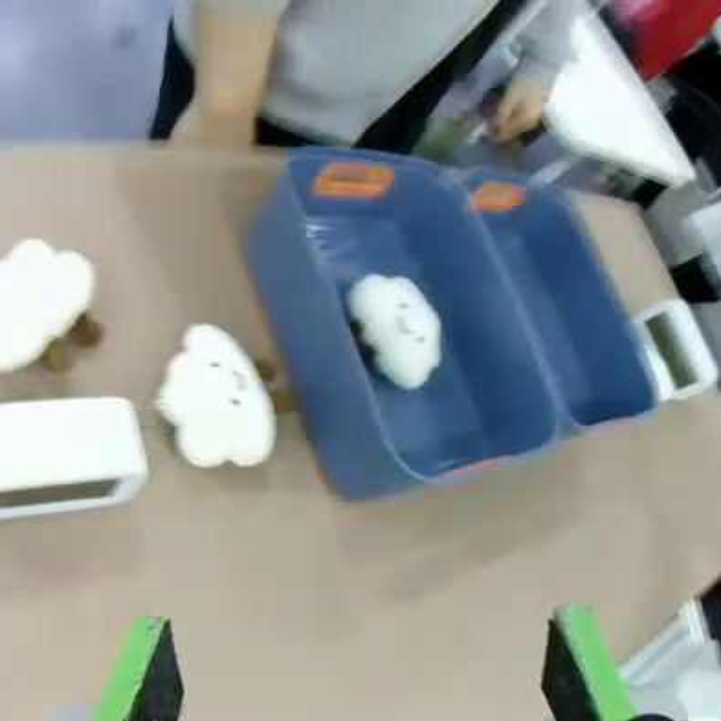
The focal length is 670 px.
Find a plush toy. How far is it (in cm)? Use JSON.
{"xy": [399, 329], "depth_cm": 53.0}
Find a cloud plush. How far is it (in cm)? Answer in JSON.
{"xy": [32, 294], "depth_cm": 38.7}
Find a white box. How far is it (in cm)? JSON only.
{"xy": [28, 457], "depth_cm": 32.5}
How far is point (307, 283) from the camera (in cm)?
46.7
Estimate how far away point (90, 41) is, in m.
1.384
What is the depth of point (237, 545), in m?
0.457
